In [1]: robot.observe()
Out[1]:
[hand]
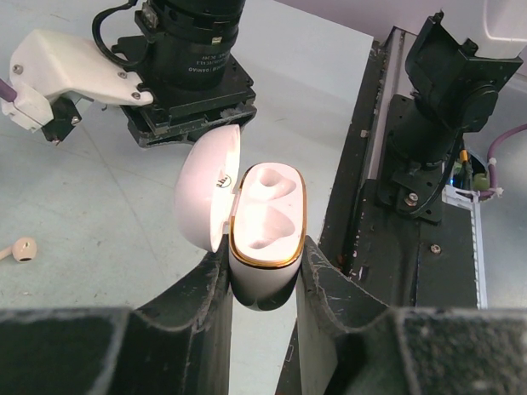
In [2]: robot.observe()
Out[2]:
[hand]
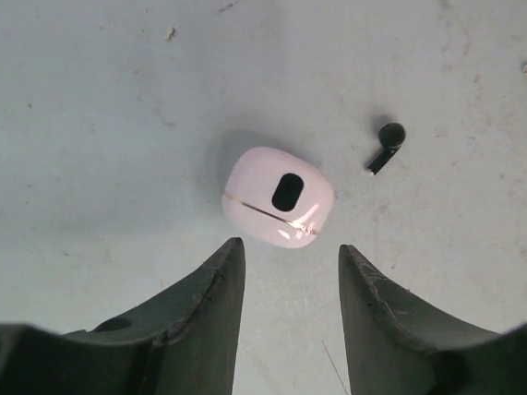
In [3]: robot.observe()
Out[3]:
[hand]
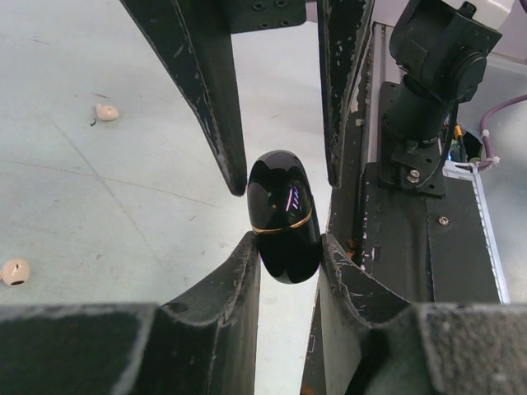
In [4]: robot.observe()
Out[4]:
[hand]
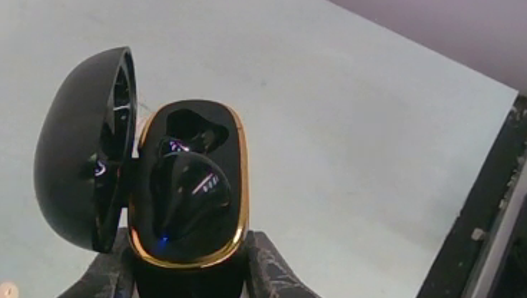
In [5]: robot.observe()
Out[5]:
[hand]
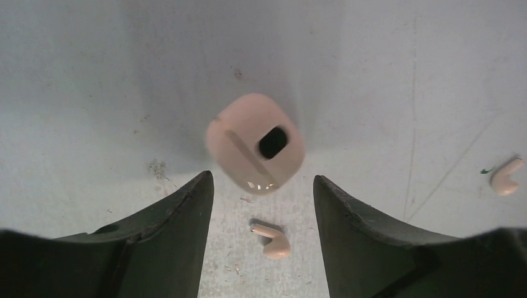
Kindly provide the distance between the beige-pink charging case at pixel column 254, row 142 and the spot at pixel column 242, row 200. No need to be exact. 52 mm
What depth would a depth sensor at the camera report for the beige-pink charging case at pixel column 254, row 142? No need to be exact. 133 mm
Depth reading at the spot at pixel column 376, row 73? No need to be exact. 163 mm
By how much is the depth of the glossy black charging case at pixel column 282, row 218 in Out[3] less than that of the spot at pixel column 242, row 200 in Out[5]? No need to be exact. 55 mm
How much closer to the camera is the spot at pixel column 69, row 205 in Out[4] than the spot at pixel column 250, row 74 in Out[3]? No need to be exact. 368 mm
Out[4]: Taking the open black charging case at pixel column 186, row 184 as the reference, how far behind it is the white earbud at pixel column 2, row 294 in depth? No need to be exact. 236 mm
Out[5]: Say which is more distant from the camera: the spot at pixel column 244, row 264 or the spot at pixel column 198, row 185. the spot at pixel column 244, row 264
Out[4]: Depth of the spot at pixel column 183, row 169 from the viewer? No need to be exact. 115 mm
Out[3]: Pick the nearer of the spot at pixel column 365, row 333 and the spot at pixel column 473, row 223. the spot at pixel column 365, row 333
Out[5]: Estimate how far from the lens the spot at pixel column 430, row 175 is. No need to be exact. 195 mm
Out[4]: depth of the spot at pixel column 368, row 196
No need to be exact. 511 mm
